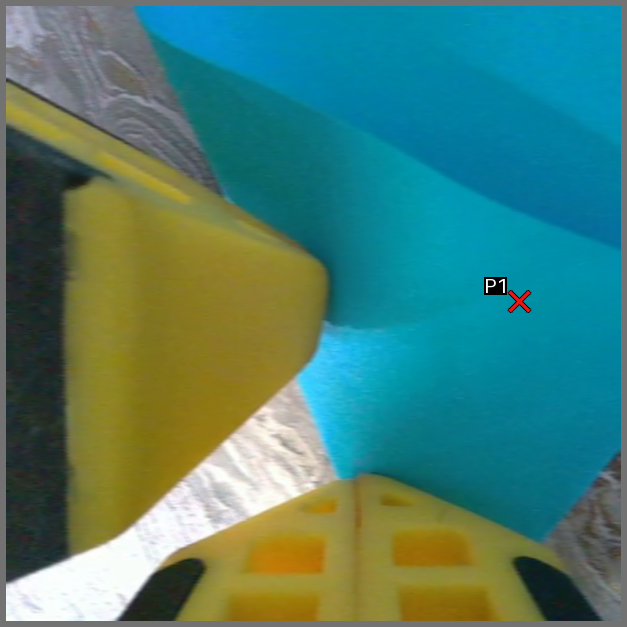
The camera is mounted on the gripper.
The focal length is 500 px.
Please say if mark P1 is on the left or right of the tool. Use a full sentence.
Mark P1 lies to the gripper's right.
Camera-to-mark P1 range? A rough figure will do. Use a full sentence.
Relative to the camera, mark P1 sits at a depth of 7 centimeters.
